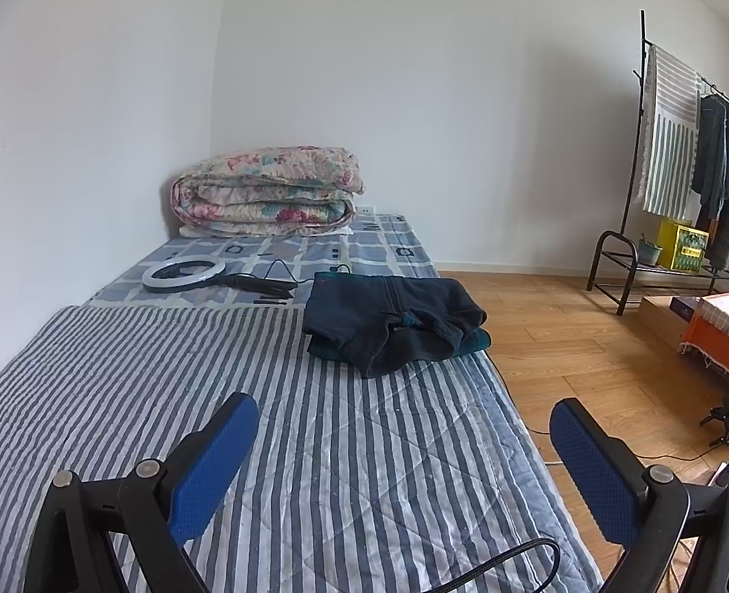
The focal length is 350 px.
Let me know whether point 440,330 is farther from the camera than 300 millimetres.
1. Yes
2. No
1.

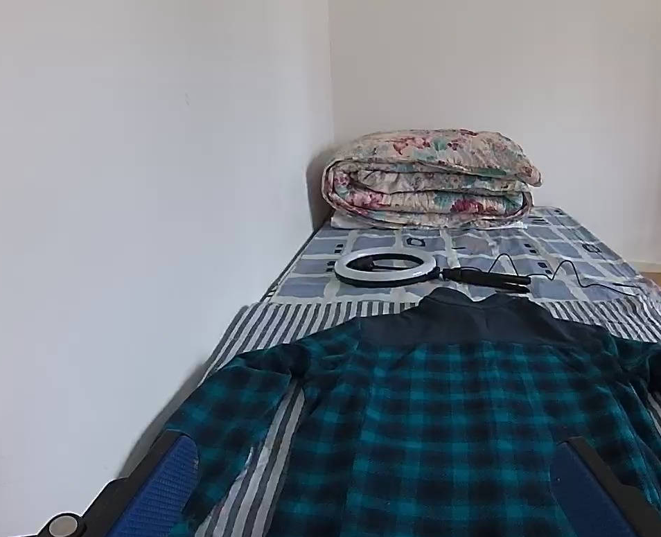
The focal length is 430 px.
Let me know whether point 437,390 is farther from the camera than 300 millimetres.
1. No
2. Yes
2.

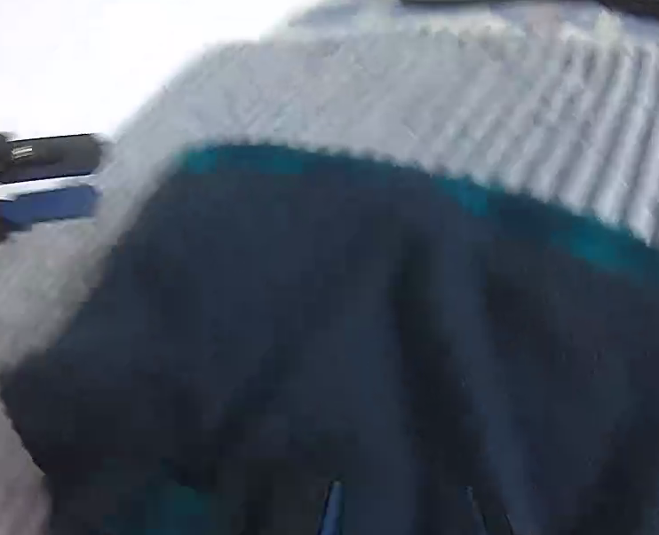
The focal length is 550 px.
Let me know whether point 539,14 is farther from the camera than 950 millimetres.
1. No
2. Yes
1.

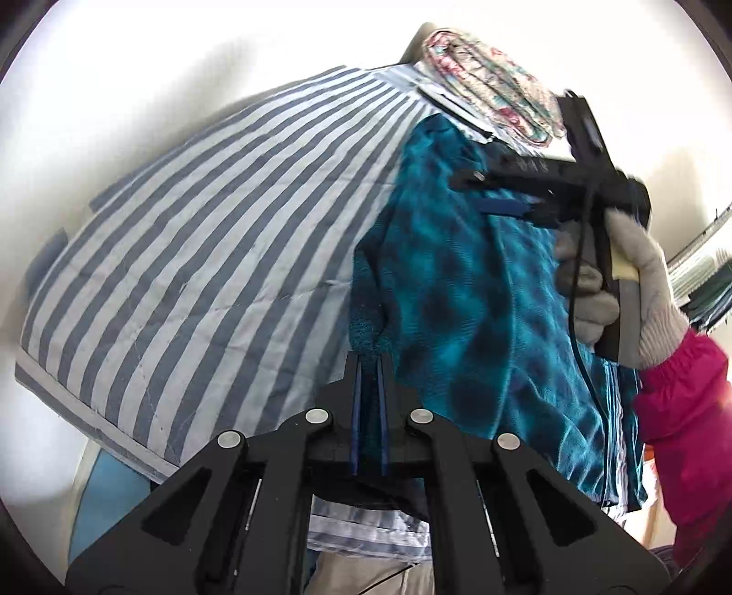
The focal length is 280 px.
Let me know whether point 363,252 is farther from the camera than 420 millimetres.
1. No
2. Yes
1.

